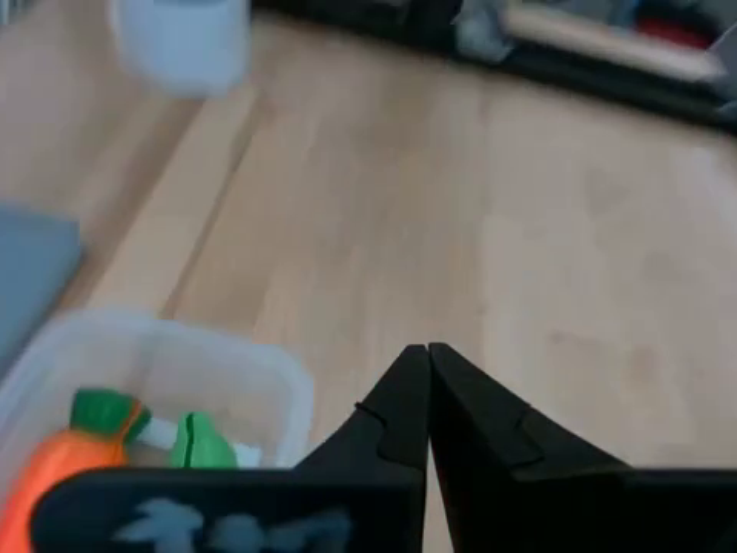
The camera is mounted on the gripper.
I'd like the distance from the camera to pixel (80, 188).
It's roughly 0.313m from the lens.
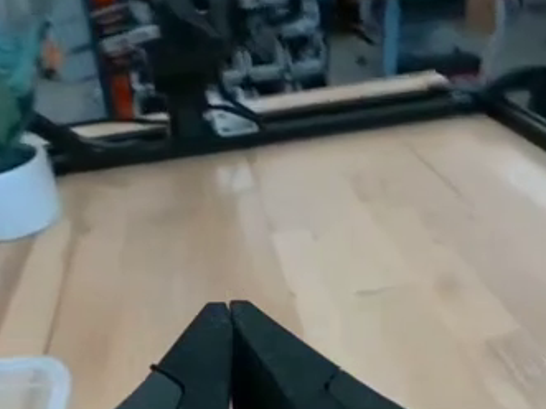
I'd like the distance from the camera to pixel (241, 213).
It's roughly 0.520m from the lens.
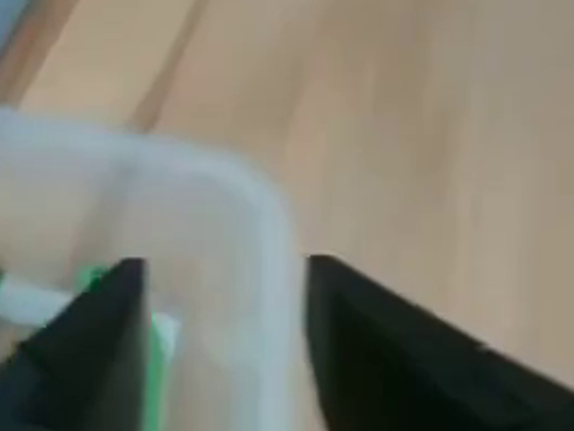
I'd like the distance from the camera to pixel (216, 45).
It's roughly 0.268m from the lens.
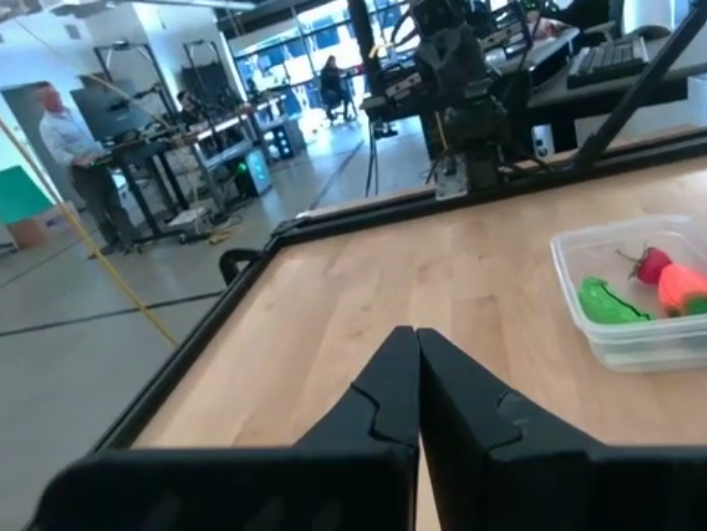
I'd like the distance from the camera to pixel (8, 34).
It's roughly 4.829m from the lens.
